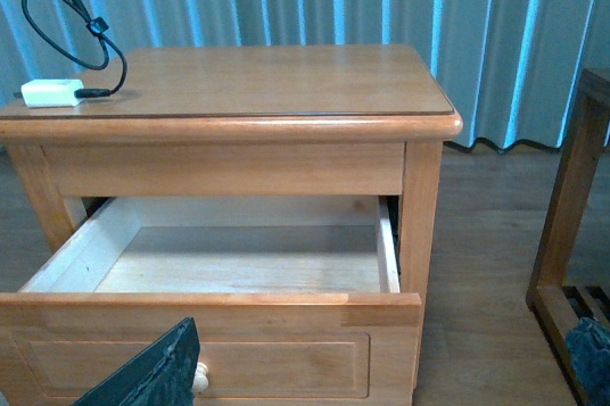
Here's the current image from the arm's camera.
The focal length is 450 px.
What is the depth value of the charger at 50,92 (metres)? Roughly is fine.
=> 0.46 metres.
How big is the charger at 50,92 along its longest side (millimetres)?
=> 52 millimetres.
